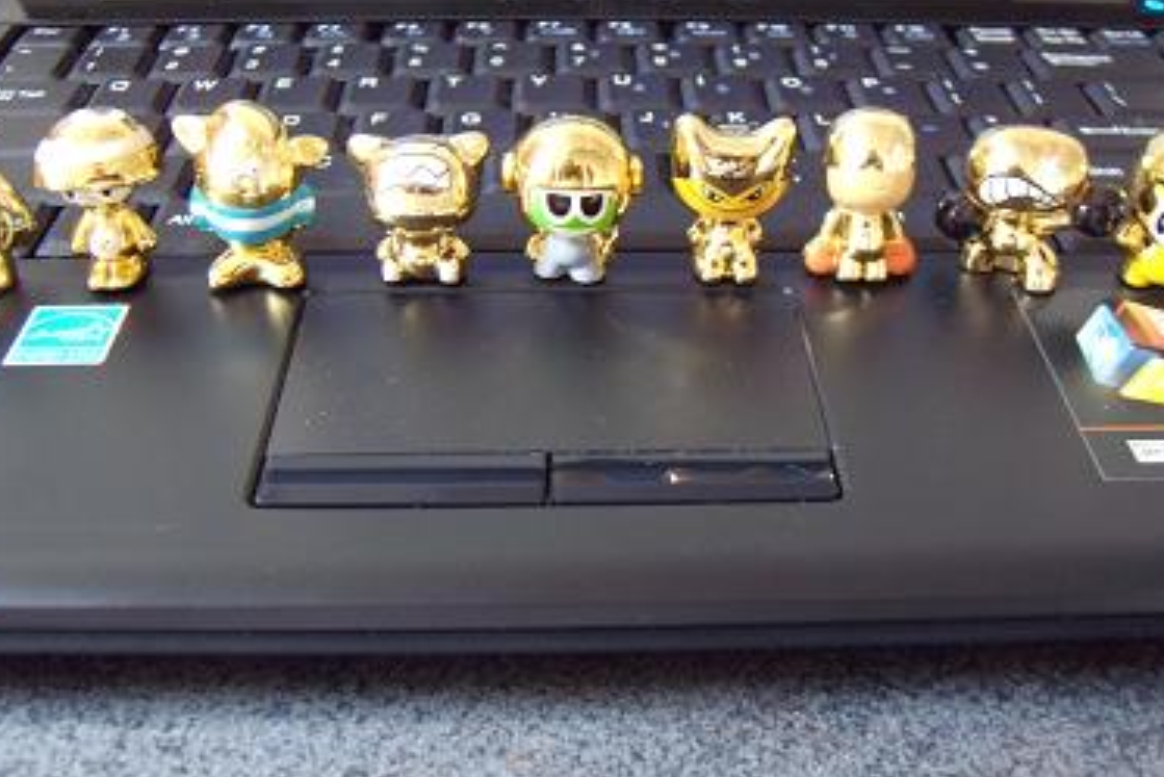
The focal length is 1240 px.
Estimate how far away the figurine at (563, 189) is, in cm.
22.1
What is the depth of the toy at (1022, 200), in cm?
21.6
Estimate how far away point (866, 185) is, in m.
0.21
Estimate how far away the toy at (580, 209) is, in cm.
22.1
